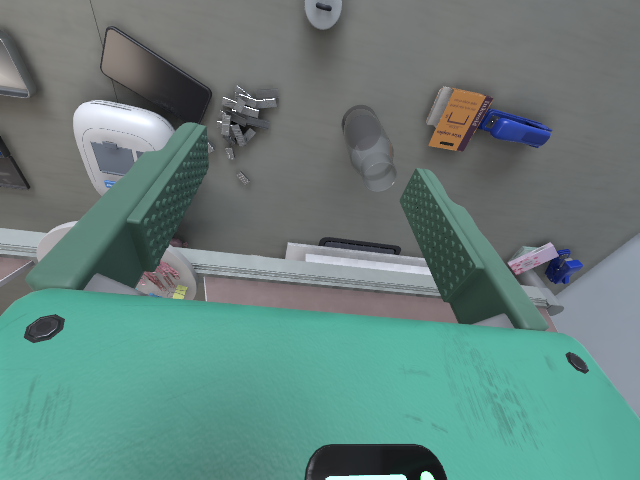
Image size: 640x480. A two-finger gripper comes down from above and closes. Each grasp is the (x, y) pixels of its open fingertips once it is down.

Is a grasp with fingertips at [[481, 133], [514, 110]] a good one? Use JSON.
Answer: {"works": true}

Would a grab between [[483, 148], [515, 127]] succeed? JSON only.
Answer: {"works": false, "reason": "finger_hits_object"}

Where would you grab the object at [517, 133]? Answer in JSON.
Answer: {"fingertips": [[488, 139], [507, 108]]}

